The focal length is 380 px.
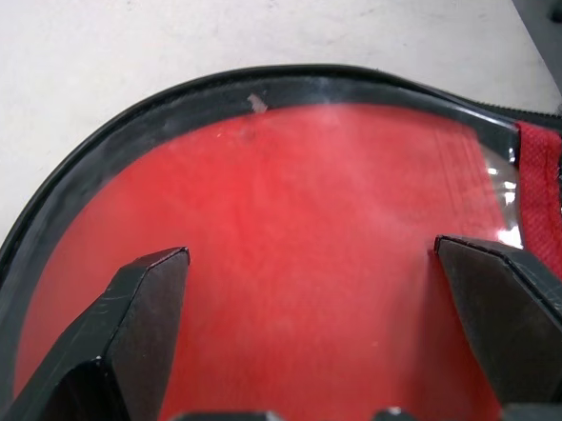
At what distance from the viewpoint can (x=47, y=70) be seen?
17.2 centimetres

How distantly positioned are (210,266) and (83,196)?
0.047 m

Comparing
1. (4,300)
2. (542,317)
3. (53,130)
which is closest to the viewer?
(542,317)

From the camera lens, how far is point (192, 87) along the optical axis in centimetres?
12.8

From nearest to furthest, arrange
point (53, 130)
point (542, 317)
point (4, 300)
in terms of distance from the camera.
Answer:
1. point (542, 317)
2. point (4, 300)
3. point (53, 130)

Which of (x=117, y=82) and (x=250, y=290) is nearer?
(x=250, y=290)

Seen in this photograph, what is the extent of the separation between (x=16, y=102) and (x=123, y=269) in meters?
0.130

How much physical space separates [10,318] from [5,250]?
1.9cm

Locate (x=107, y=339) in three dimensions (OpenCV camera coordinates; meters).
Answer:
(-0.029, 0.021, 0.061)

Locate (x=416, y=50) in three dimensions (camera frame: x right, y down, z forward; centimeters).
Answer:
(6.0, -7.0, 16.4)

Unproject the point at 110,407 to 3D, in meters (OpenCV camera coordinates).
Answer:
(-0.028, 0.032, 0.061)

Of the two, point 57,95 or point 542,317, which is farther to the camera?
point 57,95

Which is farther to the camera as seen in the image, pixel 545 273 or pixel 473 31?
pixel 473 31

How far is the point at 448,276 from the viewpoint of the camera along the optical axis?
10.3 centimetres

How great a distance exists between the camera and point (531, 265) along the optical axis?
0.074 m

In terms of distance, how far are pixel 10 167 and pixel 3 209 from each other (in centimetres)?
1.8

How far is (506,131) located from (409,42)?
0.073 metres

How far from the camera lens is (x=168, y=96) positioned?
128 mm

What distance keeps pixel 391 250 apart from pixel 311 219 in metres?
0.025

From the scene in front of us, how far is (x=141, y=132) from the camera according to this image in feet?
0.408

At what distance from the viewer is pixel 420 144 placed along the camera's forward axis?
122 mm

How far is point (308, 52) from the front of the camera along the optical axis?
0.551 ft

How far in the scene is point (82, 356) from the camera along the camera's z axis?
58mm
